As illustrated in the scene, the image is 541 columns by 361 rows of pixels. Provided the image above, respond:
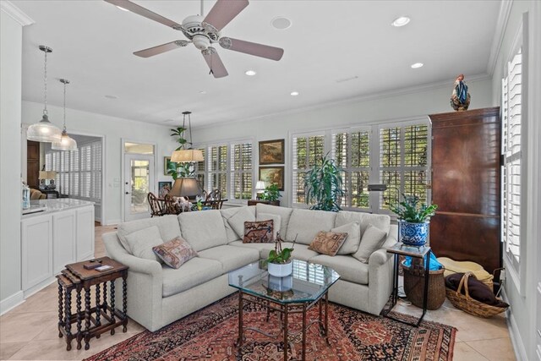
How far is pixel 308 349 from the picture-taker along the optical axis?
2146mm

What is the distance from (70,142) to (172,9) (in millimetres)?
3716

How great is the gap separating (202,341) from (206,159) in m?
6.71

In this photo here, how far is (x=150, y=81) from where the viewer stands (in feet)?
15.2

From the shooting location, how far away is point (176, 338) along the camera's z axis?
2.28 metres

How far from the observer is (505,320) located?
2592mm

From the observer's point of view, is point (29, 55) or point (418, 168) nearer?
point (29, 55)

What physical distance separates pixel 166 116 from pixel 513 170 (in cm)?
713

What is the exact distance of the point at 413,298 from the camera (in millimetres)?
2957

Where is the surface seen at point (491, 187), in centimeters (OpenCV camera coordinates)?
(250, 8, 309)

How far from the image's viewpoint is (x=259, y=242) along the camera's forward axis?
3.75m

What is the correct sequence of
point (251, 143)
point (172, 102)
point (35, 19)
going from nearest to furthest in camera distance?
point (35, 19) → point (172, 102) → point (251, 143)

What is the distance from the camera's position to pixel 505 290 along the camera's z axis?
9.06 ft

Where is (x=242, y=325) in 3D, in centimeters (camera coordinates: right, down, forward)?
(-23, 116, 220)

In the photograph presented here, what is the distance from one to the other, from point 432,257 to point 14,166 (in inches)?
184

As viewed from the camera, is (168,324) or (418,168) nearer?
(168,324)

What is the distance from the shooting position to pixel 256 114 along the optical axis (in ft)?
23.0

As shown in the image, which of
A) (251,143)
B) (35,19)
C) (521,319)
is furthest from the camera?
(251,143)

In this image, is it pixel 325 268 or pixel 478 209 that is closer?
pixel 325 268

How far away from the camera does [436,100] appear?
184 inches

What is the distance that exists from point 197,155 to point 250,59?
2.62 m

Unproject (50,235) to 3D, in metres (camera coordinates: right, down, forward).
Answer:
(-2.77, 0.69, 3.44)

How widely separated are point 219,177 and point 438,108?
576cm
